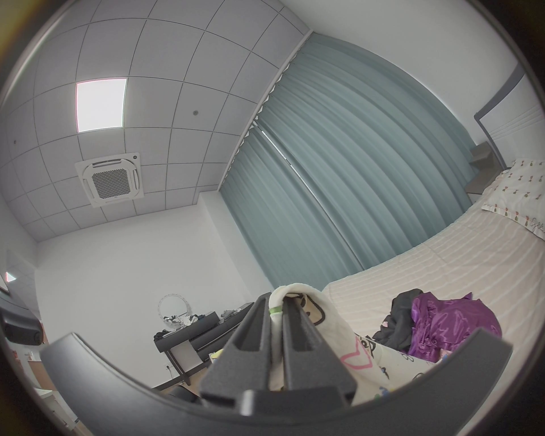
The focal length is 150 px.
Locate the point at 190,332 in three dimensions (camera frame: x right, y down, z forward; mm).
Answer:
(-1113, 1558, 1512)

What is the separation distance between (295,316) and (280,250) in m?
2.23

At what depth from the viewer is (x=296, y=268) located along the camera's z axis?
2083 mm

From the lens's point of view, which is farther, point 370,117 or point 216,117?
point 216,117

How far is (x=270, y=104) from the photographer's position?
1.80 metres

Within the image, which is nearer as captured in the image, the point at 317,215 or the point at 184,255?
the point at 317,215

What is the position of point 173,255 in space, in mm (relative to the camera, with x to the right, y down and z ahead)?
(-1788, 678, 2301)

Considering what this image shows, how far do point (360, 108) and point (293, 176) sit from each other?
3.571 ft

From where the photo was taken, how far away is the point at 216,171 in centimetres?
268.4

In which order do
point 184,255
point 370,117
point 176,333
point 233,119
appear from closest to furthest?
point 370,117, point 176,333, point 233,119, point 184,255

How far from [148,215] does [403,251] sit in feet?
13.07

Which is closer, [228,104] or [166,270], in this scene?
[228,104]

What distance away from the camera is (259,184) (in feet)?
7.44

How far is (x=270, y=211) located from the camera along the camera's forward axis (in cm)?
222.7

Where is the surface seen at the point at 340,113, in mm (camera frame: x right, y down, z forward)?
(709, -1084, 1246)

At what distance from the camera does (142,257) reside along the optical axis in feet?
6.45

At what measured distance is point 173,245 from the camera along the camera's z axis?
2.41 m

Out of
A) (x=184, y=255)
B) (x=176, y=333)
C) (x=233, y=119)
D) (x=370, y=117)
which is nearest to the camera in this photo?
(x=370, y=117)

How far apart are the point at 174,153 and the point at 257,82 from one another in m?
1.55

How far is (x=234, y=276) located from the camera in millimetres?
2516

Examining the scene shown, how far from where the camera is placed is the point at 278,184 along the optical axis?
2015mm

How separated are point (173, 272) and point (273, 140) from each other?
2.66 meters

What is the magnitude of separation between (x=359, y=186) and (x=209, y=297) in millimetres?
2742
